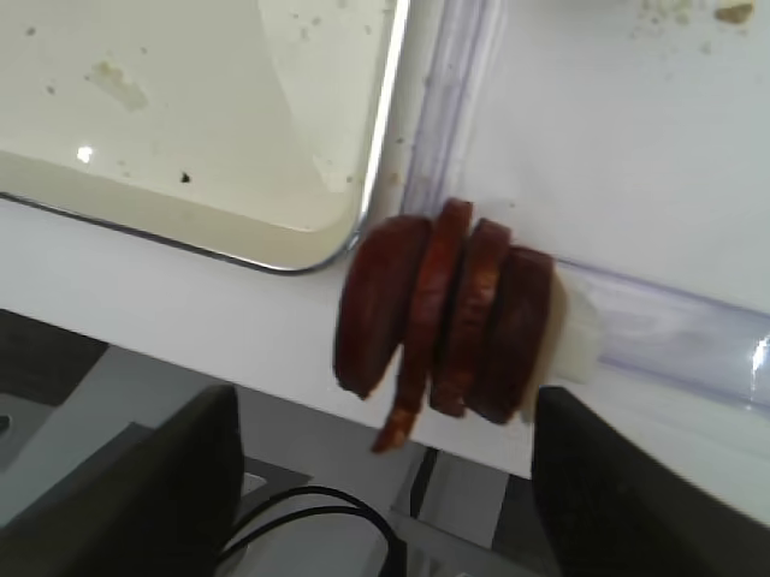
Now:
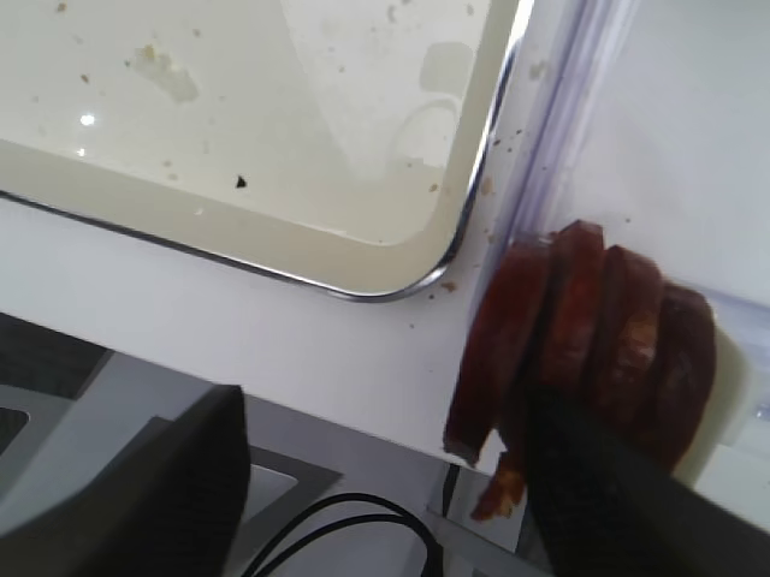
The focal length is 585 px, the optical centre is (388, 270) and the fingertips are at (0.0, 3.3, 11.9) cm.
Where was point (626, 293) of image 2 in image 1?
[478, 250]
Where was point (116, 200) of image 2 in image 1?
[75, 192]
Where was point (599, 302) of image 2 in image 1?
[457, 257]
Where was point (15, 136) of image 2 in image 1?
out of view
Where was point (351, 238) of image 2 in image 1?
[282, 225]
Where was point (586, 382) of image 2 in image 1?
[447, 322]
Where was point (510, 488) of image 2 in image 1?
[402, 424]
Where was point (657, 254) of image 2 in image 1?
[537, 234]
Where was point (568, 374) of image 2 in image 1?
[427, 313]
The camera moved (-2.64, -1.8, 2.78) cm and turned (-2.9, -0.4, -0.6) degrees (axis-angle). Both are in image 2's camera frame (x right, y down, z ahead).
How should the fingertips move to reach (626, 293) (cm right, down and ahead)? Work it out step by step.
In image 1: (478, 250)
Lens distortion: small
Corrected for the turn = (478, 250) rotated by (2.9, 0.4, 0.6) degrees = (483, 221)
Shift in x = 483 - 626 = -143 px
Pixels from centre = 483 - 388 = 95 px
Depth = (focal length * move right - pixels from centre * move ahead) / shift = (585 * (-2.64) - 95 * 2.78) / (-143) = (-1544.4 - 264.1) / (-143) = -1808.5 / (-143) = 12.6 cm
Right of the camera = (x - centre x) * depth / focal length = (626 - 388) * 12.6 / 585 = 5.1 cm
Down from the camera = (y - centre y) * depth / focal length = (293 - 270) * 12.6 / 585 = 0.5 cm
From the fingertips = (right, down, depth) - fingertips = (5.1, 0.5, 12.6) - (0.0, 3.3, 11.9) = (5.1, -2.8, 0.7) cm
Between the fingers? no
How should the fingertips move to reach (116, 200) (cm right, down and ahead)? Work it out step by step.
In image 1: (75, 192)
Lens distortion: small
Corrected for the turn = (75, 192) rotated by (2.9, 0.4, 0.6) degrees = (79, 159)
Shift in y = 159 - 200 = -41 px
Pixels from centre = 159 - 270 = -111 px
Depth = (focal length * move down - pixels from centre * move ahead) / shift = (585 * (-1.8) - (-111) * 2.78) / (-41) = (-1053 - (-308.58)) / (-41) = -744.42 / (-41) = 18.2 cm
Right of the camera = (x - centre x) * depth / focal length = (116 - 388) * 18.2 / 585 = -8.5 cm
Down from the camera = (y - centre y) * depth / focal length = (200 - 270) * 18.2 / 585 = -2.2 cm
From the fingertips = (right, down, depth) - fingertips = (-8.5, -2.2, 18.2) - (0.0, 3.3, 11.9) = (-8.5, -5.5, 6.3) cm
Between the fingers? no
